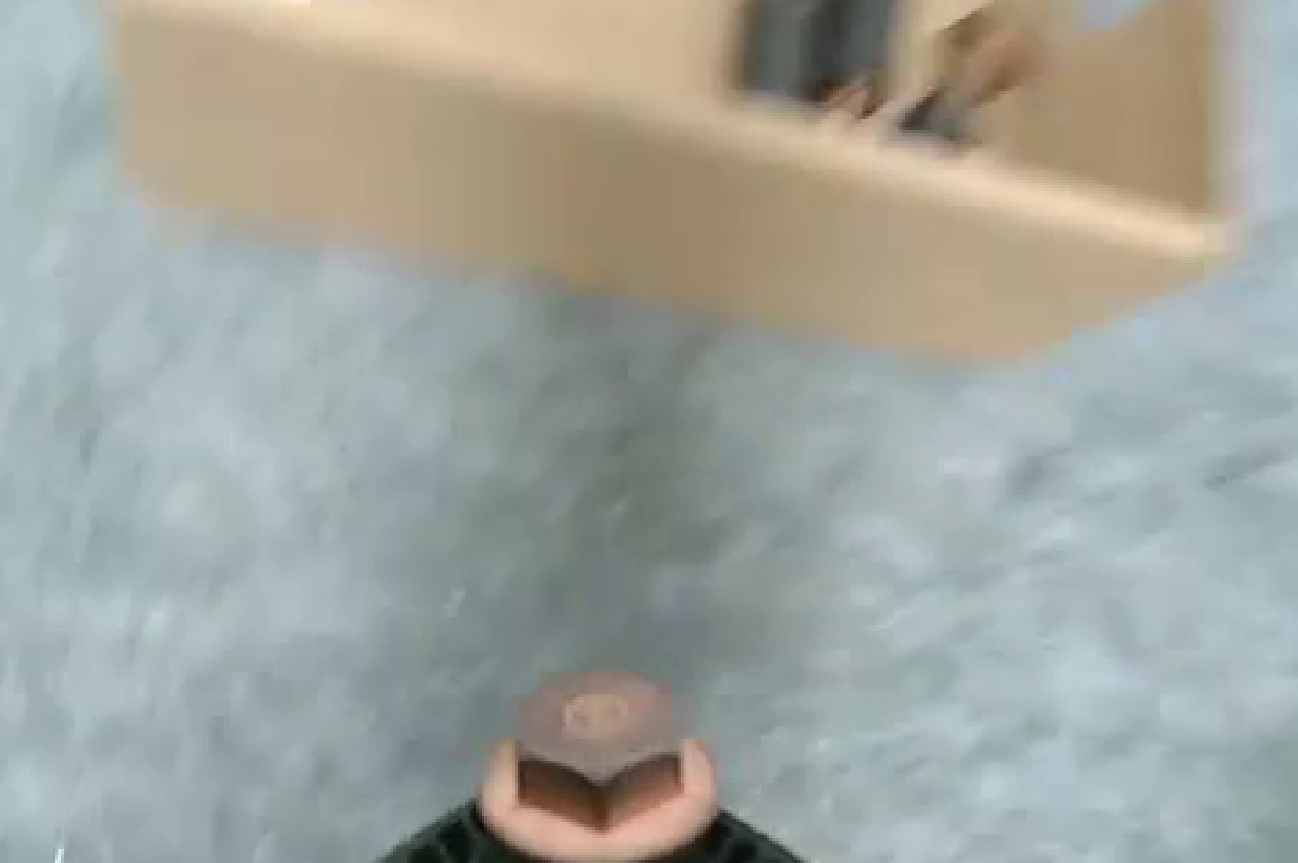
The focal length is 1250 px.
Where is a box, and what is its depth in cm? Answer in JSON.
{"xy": [480, 106], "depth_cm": 18.3}
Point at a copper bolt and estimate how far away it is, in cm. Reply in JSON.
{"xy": [601, 784], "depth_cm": 10.5}
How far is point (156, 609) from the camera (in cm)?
21.9
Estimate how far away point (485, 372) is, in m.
0.245
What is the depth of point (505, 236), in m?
0.225
